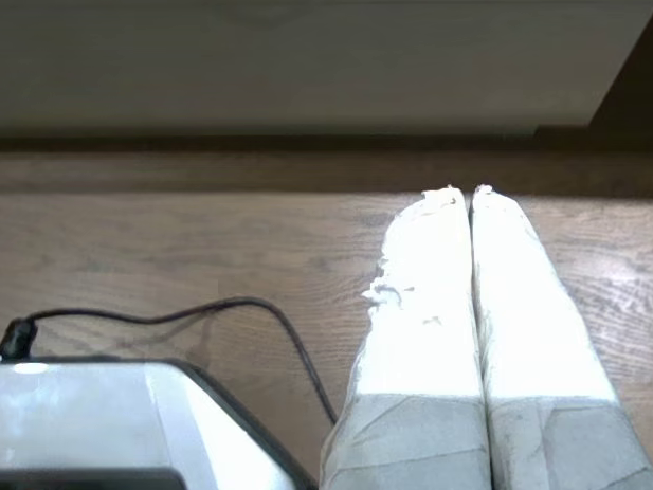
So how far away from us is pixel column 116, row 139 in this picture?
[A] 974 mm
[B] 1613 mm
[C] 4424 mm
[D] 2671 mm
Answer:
A
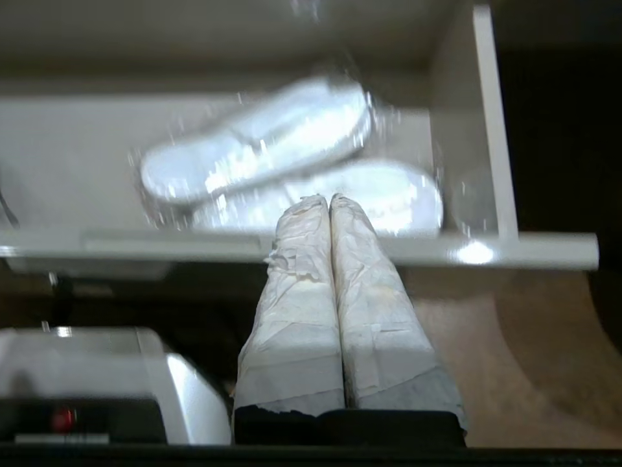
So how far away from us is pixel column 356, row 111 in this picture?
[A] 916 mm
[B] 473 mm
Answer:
B
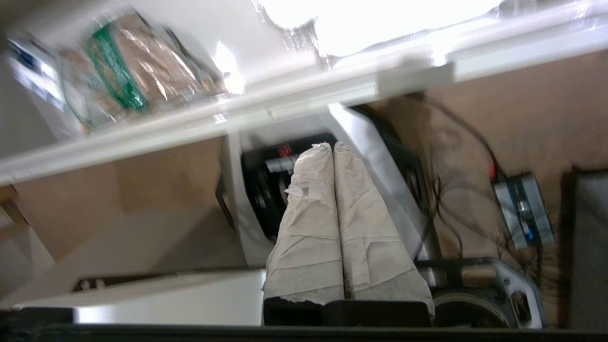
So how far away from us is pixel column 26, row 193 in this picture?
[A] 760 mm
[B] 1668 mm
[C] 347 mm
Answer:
B
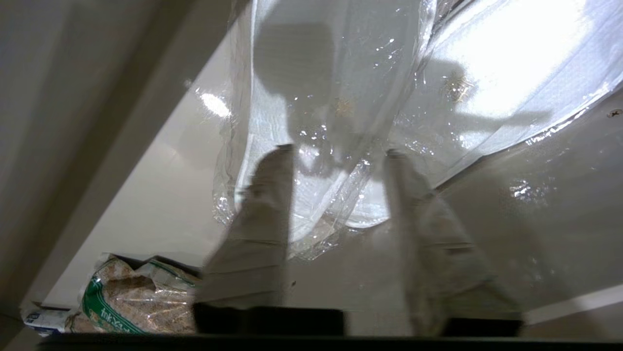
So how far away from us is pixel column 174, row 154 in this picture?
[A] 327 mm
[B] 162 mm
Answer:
A
